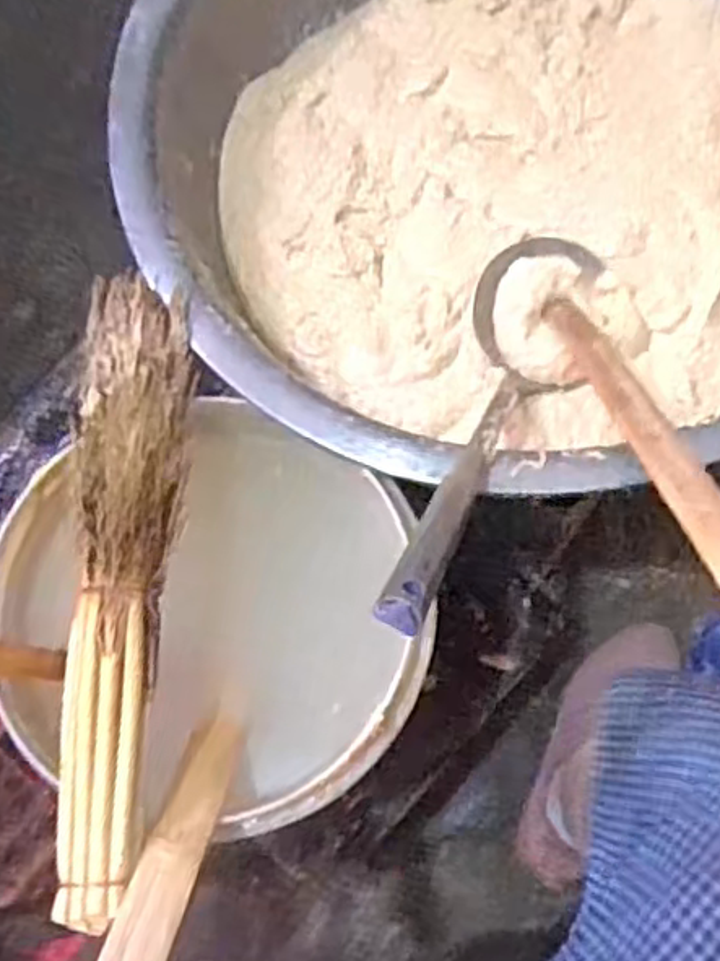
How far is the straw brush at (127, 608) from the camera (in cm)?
51.3
